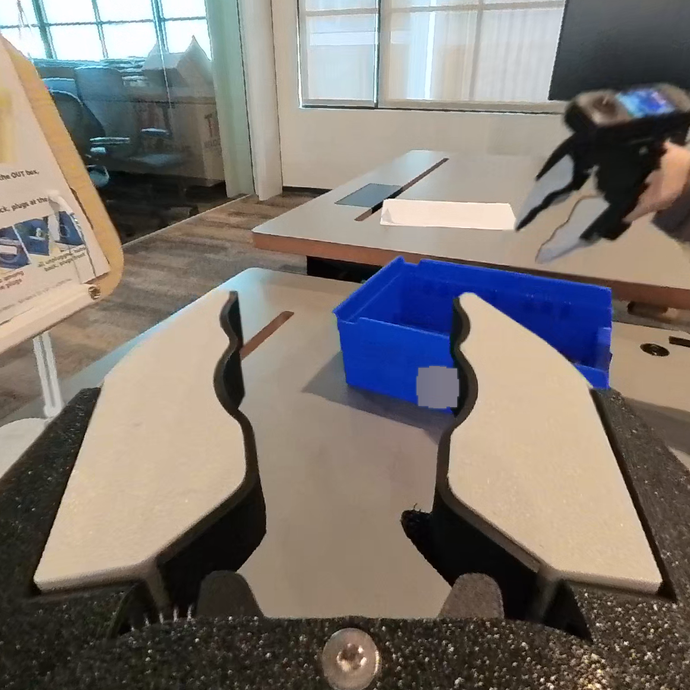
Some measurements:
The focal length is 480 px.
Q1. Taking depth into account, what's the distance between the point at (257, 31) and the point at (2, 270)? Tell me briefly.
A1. Straight line: 4.33 m.

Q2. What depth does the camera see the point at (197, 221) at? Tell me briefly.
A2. I'd say 3.71 m.

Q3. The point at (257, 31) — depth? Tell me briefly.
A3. 3.86 m, roughly.

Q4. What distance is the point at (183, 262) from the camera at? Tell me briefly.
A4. Estimated at 2.93 m.

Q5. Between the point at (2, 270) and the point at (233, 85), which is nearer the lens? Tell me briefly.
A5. The point at (2, 270) sits closer.

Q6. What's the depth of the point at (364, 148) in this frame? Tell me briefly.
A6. About 4.18 m from the camera.

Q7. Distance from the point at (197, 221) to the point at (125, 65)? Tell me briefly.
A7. Approximately 1.51 m.

